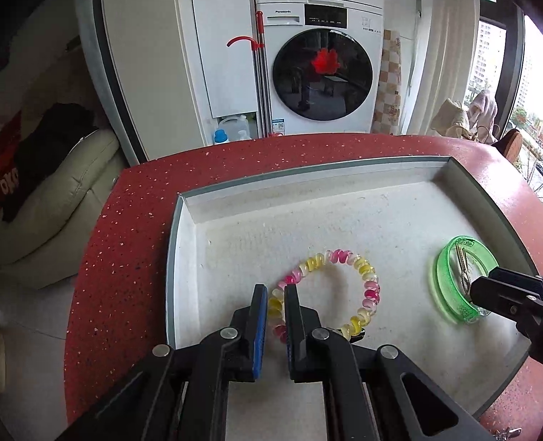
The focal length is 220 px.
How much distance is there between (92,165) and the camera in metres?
0.523

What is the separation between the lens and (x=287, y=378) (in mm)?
102

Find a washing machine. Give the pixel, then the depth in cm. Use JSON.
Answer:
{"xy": [321, 72], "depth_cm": 84.6}

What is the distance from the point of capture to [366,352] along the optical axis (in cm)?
6.1

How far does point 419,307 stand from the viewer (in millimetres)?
119

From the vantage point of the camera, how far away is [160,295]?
0.482 ft

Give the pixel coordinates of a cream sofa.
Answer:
(59, 190)

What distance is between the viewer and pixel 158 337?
125mm

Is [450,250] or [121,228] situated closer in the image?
[450,250]

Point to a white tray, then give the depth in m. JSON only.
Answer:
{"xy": [188, 240], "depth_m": 0.158}

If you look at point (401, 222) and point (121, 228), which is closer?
point (401, 222)

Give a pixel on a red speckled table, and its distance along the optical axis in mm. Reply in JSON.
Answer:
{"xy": [131, 240], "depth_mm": 186}

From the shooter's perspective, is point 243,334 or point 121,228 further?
point 121,228

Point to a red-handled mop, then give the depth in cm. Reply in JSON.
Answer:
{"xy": [260, 61], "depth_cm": 65.1}

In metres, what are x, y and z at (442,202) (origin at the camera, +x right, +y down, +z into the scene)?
(0.180, -0.022, 0.183)

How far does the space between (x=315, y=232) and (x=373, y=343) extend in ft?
0.303

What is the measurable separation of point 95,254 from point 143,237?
0.219 ft

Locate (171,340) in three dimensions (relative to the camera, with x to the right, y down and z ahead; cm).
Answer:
(-5.2, 6.0, 9.2)

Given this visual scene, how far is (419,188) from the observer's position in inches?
7.79

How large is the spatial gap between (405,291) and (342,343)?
0.094 m

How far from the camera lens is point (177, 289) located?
0.383 feet

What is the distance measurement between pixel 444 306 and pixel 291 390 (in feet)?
0.399
